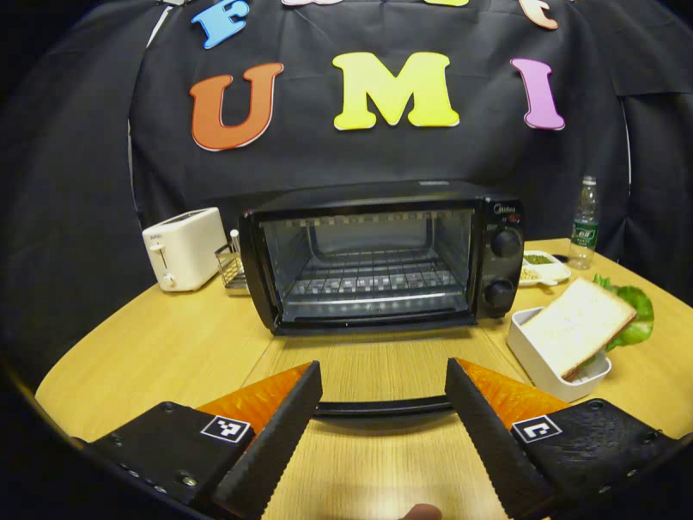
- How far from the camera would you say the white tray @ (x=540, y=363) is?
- 19.8 cm
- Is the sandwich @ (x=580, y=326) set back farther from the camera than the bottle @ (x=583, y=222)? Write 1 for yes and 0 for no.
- 0
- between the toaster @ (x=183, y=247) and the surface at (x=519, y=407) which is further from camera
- the toaster @ (x=183, y=247)
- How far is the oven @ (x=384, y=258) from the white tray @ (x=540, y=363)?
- 32.7 cm
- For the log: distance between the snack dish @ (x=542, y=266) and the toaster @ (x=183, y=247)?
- 69.3 cm
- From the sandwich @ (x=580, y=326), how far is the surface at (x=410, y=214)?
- 22.9 cm
